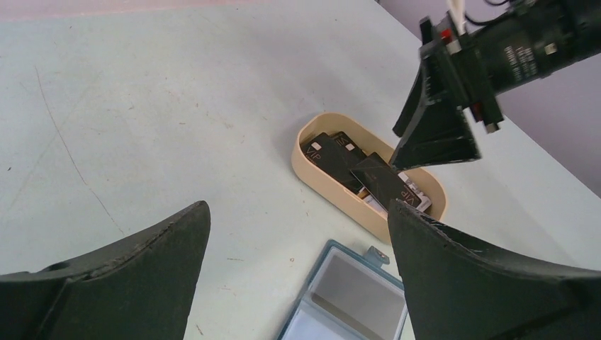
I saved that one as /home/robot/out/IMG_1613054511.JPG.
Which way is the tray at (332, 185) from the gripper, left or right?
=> right
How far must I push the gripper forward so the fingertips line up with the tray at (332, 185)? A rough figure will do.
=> roughly 12 cm
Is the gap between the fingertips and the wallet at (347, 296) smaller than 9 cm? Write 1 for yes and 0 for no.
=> 0
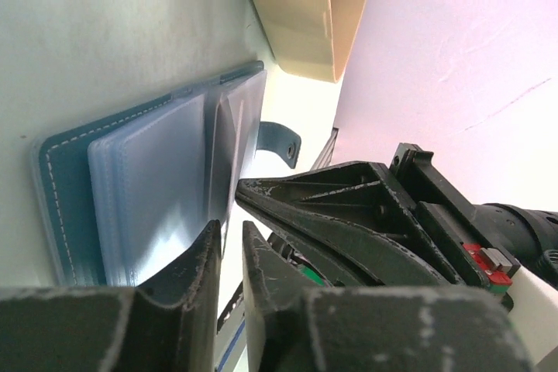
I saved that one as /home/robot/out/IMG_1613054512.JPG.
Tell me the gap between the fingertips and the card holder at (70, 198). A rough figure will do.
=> roughly 7 cm
